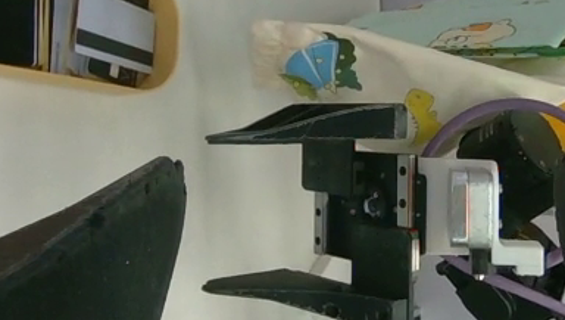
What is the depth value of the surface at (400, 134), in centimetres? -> ~37.4 cm
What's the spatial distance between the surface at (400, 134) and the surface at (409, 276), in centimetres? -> ~8.5 cm
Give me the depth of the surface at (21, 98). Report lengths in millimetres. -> ~495 mm
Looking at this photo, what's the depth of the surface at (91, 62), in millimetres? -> ~507 mm
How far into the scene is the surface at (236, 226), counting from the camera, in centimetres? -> ~66.9 cm
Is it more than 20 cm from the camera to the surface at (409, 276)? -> Yes
